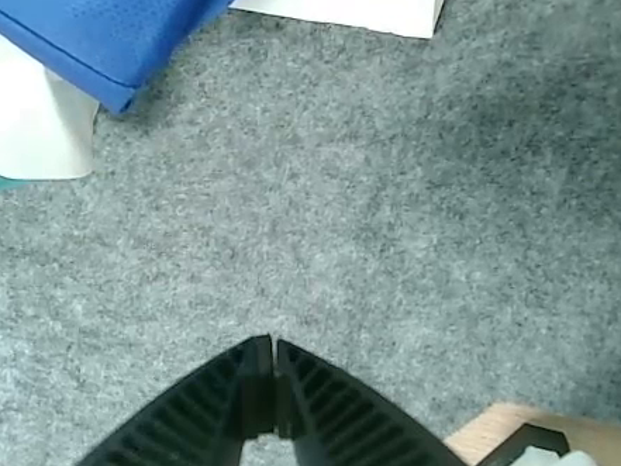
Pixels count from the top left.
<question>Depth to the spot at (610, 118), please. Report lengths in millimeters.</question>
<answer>Approximately 191 millimetres</answer>
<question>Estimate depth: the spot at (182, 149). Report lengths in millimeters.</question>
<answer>Approximately 216 millimetres</answer>
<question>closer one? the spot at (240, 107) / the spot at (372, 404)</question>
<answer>The spot at (372, 404)</answer>
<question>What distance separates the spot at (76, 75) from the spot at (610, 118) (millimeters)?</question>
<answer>Approximately 149 millimetres</answer>
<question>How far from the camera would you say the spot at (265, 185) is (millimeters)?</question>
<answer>Approximately 213 millimetres</answer>
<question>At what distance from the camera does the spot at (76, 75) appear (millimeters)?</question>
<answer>Approximately 144 millimetres</answer>
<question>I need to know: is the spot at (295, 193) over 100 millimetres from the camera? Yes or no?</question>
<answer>Yes</answer>
